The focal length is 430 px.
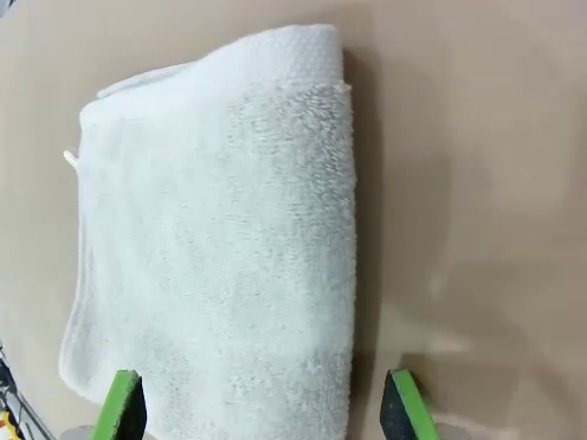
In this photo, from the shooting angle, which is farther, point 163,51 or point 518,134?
point 163,51

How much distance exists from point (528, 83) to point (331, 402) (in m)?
0.122

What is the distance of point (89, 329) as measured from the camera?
0.242m

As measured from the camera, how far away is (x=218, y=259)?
0.161m

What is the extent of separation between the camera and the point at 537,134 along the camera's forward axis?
0.342 ft

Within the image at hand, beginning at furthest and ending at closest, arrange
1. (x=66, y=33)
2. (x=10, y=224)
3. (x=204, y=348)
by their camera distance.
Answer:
(x=10, y=224), (x=66, y=33), (x=204, y=348)

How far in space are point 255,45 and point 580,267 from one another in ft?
0.387

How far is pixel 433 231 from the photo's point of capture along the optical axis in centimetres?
12.9

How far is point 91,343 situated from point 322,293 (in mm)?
179

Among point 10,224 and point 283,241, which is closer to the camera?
point 283,241

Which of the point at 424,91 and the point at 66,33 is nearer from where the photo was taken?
the point at 424,91

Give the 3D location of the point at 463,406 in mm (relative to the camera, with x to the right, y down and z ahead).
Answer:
(59, 62, 128)

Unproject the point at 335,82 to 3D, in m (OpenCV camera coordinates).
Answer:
(0.013, -0.041, 0.123)

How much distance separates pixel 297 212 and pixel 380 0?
0.075 m

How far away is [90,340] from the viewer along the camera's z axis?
0.788 ft

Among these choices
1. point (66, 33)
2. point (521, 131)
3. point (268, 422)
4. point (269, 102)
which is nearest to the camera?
point (521, 131)

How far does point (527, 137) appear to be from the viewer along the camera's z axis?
0.106 metres

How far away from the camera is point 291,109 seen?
0.126 meters

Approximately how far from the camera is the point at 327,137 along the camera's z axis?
125 millimetres

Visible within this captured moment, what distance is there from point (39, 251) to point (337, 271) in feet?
1.150

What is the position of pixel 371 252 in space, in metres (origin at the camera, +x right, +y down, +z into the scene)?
(0.026, 0.011, 0.145)

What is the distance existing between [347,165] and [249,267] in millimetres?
52

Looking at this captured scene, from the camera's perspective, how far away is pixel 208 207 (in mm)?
160
